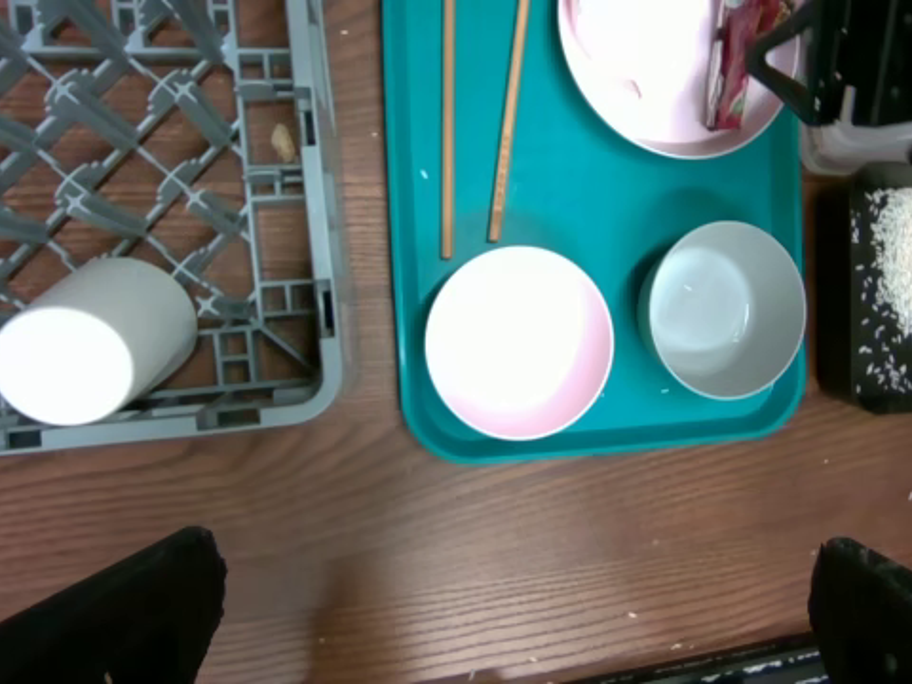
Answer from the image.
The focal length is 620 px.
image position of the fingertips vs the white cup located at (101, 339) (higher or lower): lower
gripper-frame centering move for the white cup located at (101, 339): 185 mm left, then 46 mm down
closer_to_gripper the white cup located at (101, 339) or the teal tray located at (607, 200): the white cup
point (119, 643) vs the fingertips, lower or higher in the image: lower
